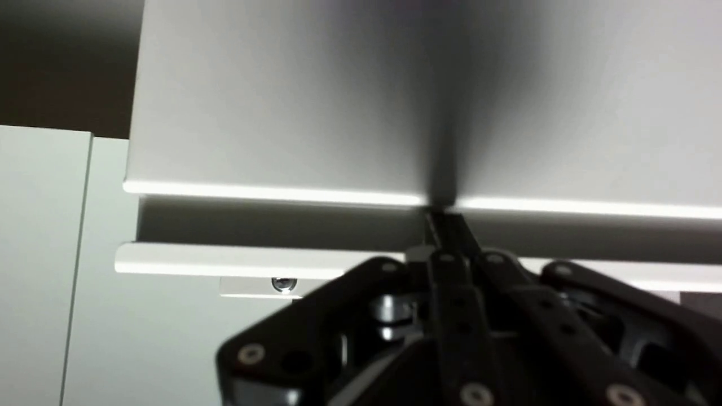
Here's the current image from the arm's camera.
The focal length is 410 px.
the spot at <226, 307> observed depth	782 millimetres
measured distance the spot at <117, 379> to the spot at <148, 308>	130 millimetres
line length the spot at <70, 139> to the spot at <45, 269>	246 millimetres
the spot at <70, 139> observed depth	792 millimetres
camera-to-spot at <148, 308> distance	762 millimetres
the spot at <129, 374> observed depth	740 millimetres
